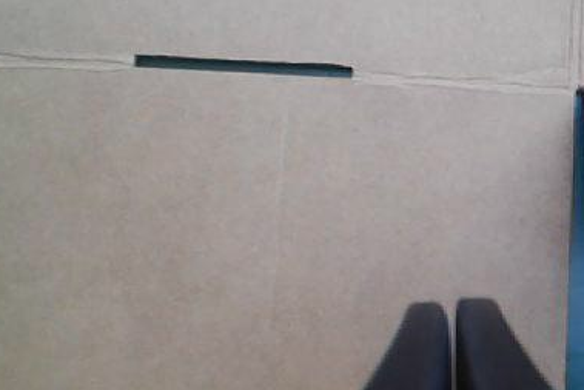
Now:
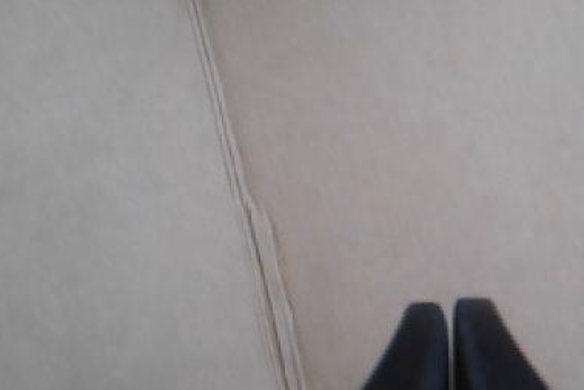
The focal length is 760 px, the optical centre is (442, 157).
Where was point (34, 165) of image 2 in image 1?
out of view
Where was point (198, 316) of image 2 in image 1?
out of view
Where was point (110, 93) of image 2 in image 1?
out of view
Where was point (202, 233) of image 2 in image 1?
out of view
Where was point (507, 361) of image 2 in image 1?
on the gripper
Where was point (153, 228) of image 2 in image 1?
out of view
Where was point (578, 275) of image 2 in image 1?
out of view
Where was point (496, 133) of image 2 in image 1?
out of view
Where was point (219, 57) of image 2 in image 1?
out of view
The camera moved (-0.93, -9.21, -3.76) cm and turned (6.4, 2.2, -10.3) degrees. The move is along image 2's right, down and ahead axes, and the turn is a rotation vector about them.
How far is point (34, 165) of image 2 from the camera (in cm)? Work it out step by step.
In image 1: out of view, so can't triangulate
Depth ~ 25.6 cm
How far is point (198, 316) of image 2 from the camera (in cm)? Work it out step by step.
In image 1: out of view, so can't triangulate
Depth ~ 24.8 cm
